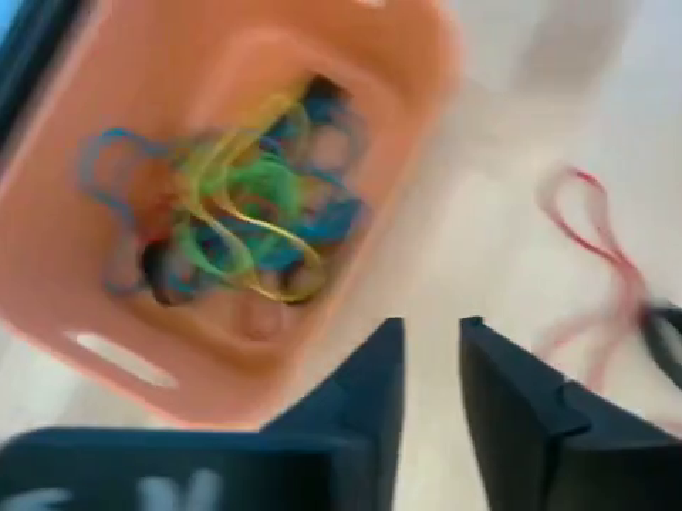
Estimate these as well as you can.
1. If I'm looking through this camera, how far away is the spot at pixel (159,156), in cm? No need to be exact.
25 cm
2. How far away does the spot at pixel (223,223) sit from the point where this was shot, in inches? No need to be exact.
9 in
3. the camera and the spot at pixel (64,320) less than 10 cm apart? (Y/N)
N
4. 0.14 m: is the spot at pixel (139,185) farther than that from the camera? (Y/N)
Y
